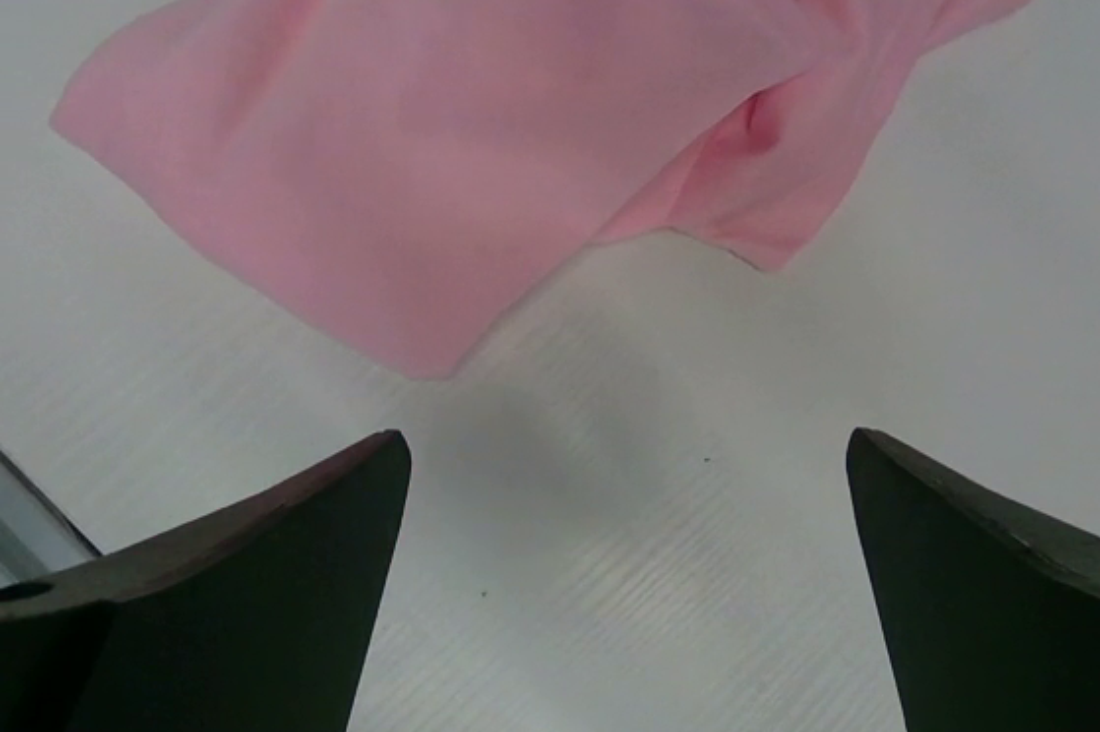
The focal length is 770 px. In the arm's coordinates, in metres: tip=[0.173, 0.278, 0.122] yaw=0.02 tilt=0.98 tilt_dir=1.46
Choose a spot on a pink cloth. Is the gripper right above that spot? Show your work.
Pink cloth: pixel (461, 79)
Where the gripper would land: (565, 439)
Gap right in the image ≈ -0.035 m
Gap up in the image ≈ 0.110 m
Image right, in the arm's axes = (cos(yaw), sin(yaw)) = (cos(0.02), sin(0.02)) = (1.000, 0.020)
Image up, in the arm's axes = (-sin(yaw), cos(yaw)) = (-0.020, 1.000)
Move = gap right × image right + gap up × image up = -0.035 × (1.000, 0.020) + 0.110 × (-0.020, 1.000) = (-0.037, 0.109) m
Target = tip + move = (0.173, 0.278) + (-0.037, 0.109) = (0.136, 0.387) m
Distance to move = √((-0.037)² + 0.109²) = 0.115 m
Lined up (within 0.02 m)? 0.115 ≥ 0.02, so no
